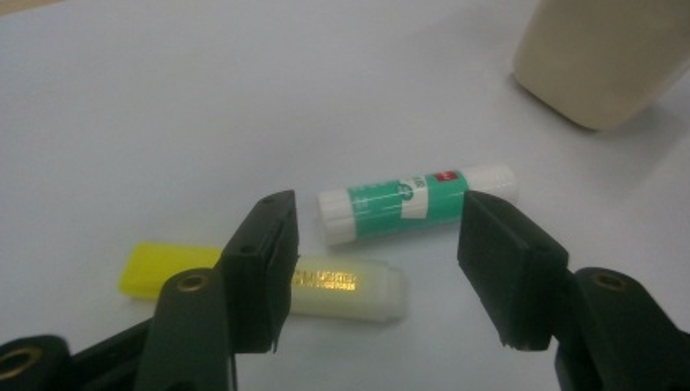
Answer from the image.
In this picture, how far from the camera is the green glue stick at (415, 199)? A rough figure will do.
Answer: Depth: 16 centimetres.
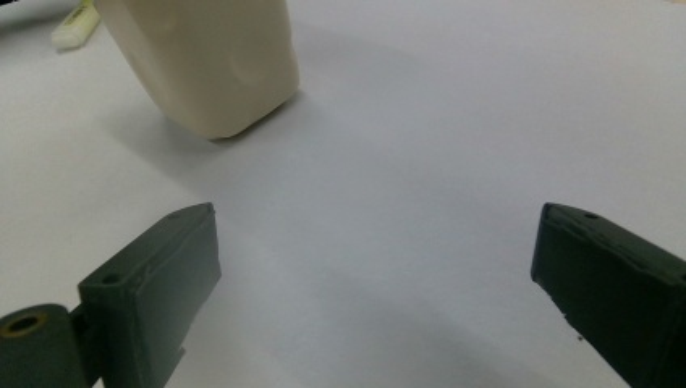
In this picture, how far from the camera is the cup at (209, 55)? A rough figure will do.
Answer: Depth: 17 centimetres.
